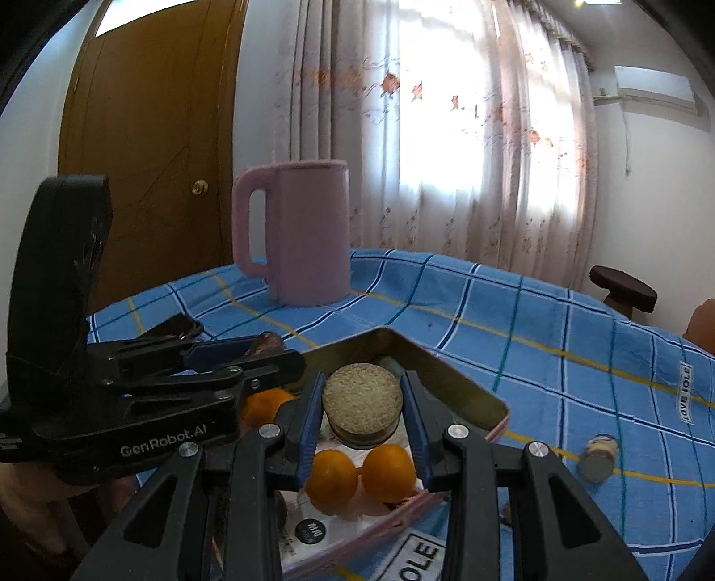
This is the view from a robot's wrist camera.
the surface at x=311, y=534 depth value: 4.8 inches
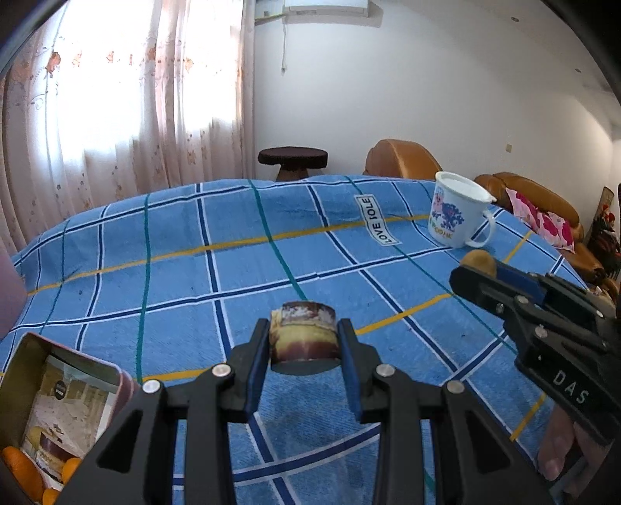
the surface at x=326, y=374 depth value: 6.2 inches
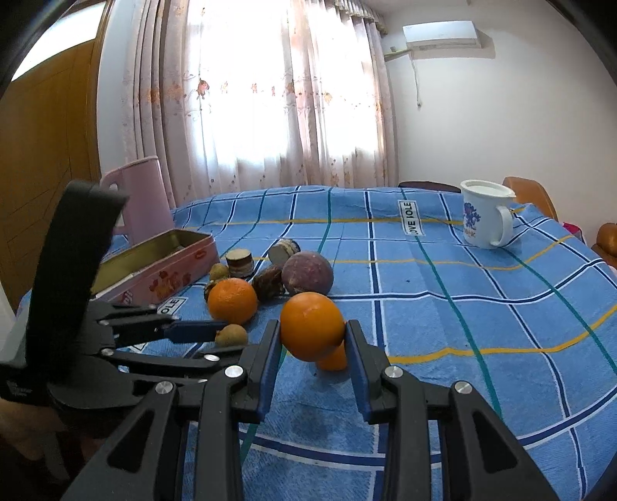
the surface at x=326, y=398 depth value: 5.3 inches
